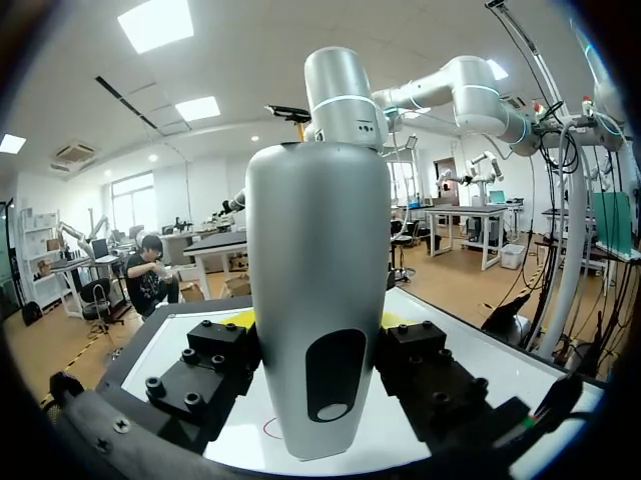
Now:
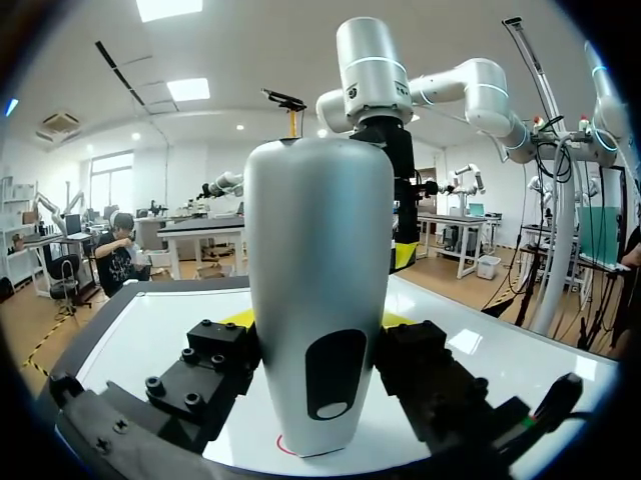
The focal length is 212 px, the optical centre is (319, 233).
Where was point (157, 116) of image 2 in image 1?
[171, 137]
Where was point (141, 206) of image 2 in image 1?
[166, 223]
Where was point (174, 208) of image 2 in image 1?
[199, 223]
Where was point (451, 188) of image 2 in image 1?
[469, 178]
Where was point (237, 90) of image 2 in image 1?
[246, 104]
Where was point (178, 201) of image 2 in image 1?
[202, 215]
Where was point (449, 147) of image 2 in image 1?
[464, 135]
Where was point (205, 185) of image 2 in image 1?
[225, 202]
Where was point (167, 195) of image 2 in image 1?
[191, 210]
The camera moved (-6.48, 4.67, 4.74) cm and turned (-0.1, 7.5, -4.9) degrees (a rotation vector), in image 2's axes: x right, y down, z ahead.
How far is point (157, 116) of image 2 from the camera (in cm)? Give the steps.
Match in image 1: (171, 137)
Lens distortion: too large to triangulate
Depth by eye: about 240.0 cm
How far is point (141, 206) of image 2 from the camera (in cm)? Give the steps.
Match in image 1: (166, 223)
Lens distortion: too large to triangulate
Depth by eye: about 371.9 cm
